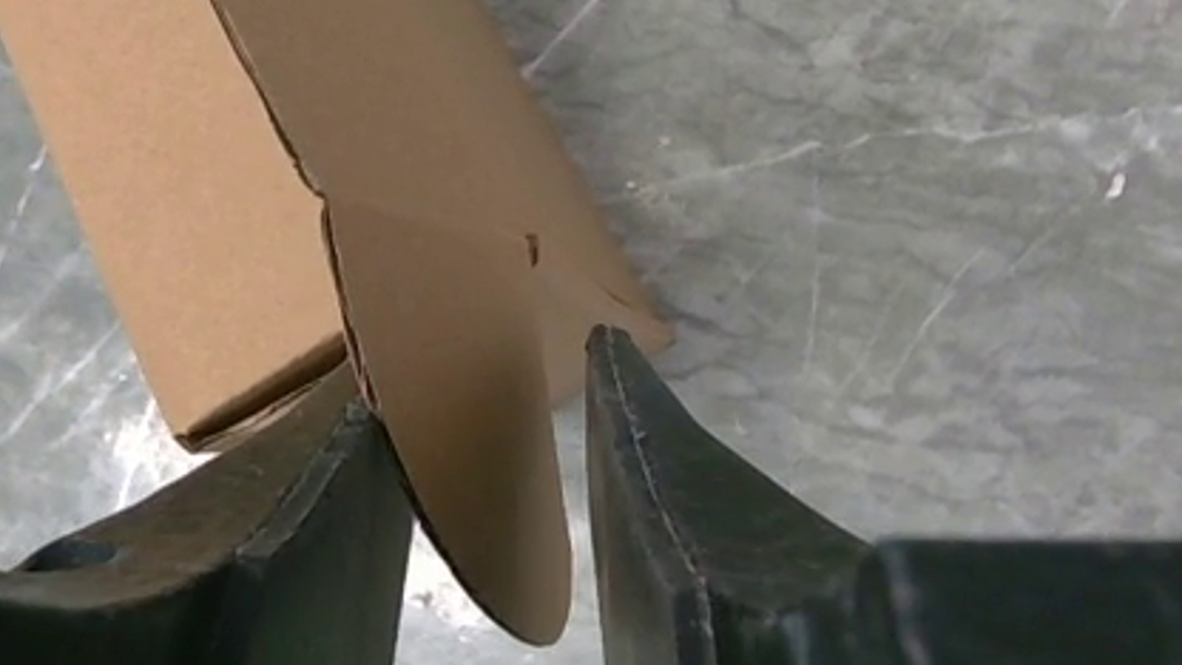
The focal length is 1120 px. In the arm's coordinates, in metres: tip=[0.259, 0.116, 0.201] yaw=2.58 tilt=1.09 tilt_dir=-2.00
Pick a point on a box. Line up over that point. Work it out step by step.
Box: at (311, 163)
Where the gripper would land: (690, 400)
Offset right in the picture: about -0.025 m
Offset up in the picture: about 0.026 m
Picture right, in the arm's axes = (cos(yaw), sin(yaw)) = (cos(2.58), sin(2.58)) = (-0.846, 0.533)
Picture up, in the arm's axes = (-sin(yaw), cos(yaw)) = (-0.533, -0.846)
Move = offset right * picture right + offset up * picture up = -0.025 * (-0.846, 0.533) + 0.026 * (-0.533, -0.846) = (0.007, -0.035) m
New position = tip + move = (0.259, 0.116) + (0.007, -0.035) = (0.266, 0.081) m
Distance to move = sqrt(0.007^2 + (-0.035)^2) = 0.036 m
Lined up to begin with (within 0.02 m)? 0.036 >= 0.02, so no
